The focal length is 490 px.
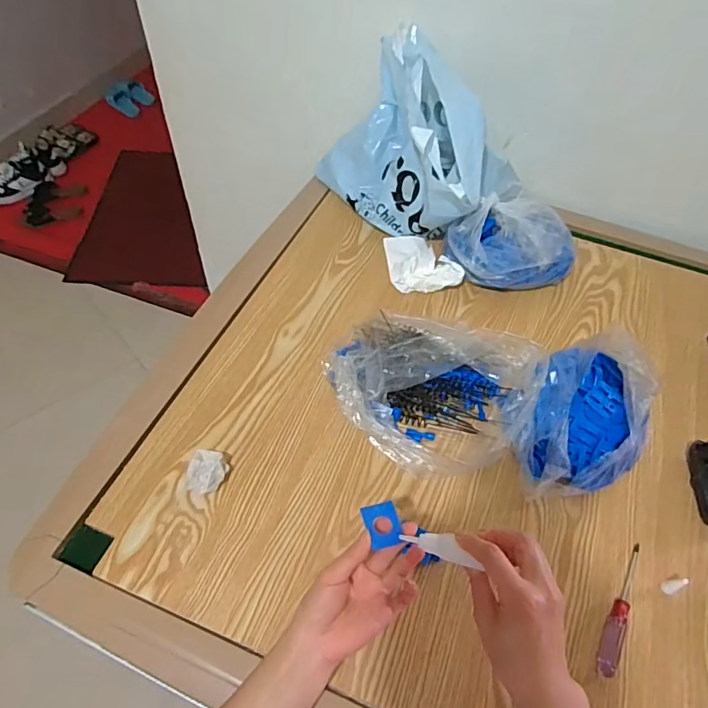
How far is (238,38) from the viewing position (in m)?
1.05

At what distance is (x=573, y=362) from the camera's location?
2.140 feet

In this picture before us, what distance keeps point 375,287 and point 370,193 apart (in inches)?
7.77

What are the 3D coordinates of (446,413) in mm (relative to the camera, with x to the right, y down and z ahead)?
(123, 80, 645)

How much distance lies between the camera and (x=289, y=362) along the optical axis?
69.2cm

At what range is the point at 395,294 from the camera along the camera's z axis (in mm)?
777

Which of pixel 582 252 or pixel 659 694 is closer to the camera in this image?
pixel 659 694

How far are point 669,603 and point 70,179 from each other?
8.378ft

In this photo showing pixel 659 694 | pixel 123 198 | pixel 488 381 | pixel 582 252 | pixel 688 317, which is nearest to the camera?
pixel 659 694

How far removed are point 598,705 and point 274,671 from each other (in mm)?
324

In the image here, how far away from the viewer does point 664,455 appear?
627 millimetres

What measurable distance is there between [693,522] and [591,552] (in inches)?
5.66

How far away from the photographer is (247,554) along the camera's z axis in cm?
52.4

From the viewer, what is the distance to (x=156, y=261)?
2.03 meters

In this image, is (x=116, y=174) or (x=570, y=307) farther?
(x=116, y=174)

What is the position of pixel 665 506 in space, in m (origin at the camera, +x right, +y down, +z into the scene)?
(0.384, 0.189, 0.587)

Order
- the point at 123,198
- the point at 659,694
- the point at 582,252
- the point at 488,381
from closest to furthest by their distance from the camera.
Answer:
the point at 659,694 → the point at 488,381 → the point at 582,252 → the point at 123,198

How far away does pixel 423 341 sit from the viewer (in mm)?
654

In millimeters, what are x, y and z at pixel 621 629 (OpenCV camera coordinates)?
(280, 289, 489)

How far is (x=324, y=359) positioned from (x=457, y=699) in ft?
1.40

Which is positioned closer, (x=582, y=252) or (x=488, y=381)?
(x=488, y=381)

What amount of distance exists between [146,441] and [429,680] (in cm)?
42.0

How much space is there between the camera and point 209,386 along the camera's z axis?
0.66 meters
